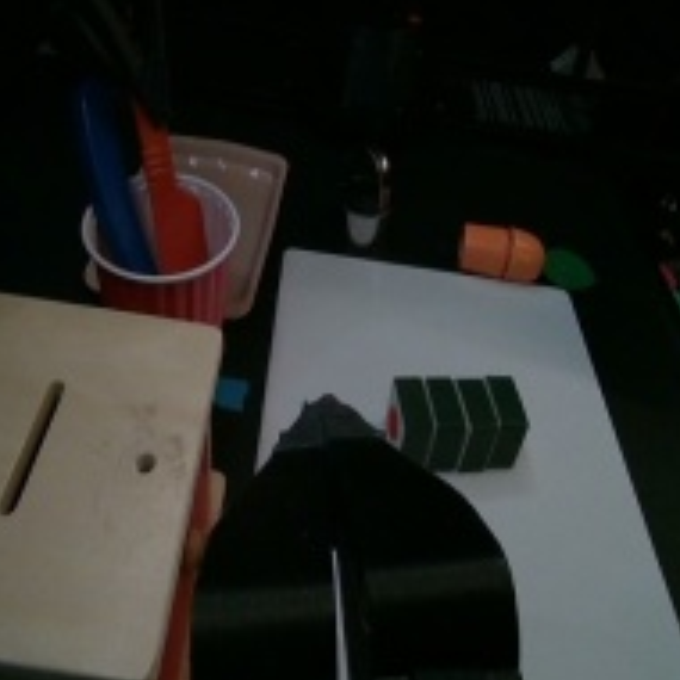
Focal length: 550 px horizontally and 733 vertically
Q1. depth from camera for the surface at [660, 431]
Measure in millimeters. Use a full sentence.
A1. In camera coordinates, the surface at [660, 431] has a depth of 453 millimeters.

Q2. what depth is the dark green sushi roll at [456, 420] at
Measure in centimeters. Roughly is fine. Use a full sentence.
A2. From the viewpoint of this photo, the dark green sushi roll at [456, 420] is 38 centimeters away.

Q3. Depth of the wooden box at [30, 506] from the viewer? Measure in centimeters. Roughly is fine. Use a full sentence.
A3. Looking through the camera, the wooden box at [30, 506] is about 22 centimeters away.

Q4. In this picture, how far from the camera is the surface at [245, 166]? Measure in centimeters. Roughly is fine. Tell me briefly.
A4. The surface at [245, 166] is at a depth of 60 centimeters.

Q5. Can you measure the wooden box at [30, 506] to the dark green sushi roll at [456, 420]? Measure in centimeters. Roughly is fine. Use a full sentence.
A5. distance from the wooden box at [30, 506] to the dark green sushi roll at [456, 420] is roughly 26 centimeters

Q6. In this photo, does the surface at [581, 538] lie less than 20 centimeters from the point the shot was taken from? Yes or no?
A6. No.

